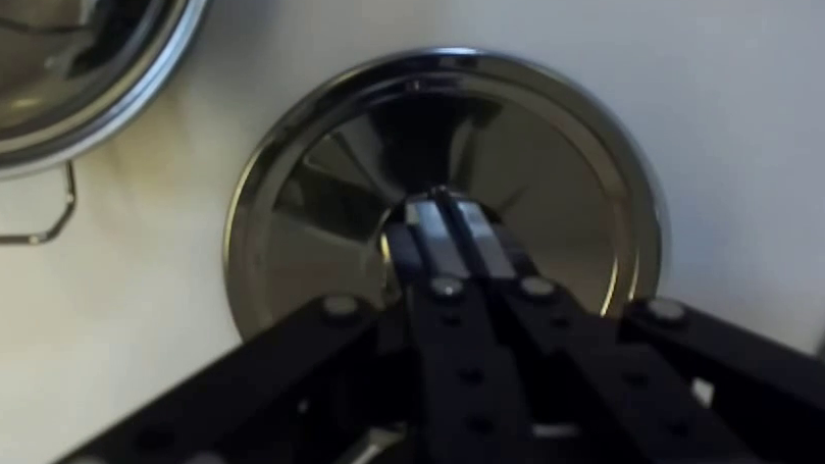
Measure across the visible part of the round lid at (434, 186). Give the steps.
True size ≈ 9.0 cm
Edge pixels: (234, 199), (647, 173)
Apparent size = √((647 - 234)² + (199 - 173)²) = 414 px
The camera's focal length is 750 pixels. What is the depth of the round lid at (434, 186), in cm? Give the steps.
Depth = focal length · true size / apparent size = 750 · 9.0 / 414 = 16.3 cm
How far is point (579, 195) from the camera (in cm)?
16.4
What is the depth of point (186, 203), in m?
0.171
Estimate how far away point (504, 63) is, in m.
0.158
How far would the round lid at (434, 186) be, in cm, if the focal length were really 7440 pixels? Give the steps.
Depth = focal length · true size / apparent size = 7440 · 9.0 / 414 = 161.7 cm
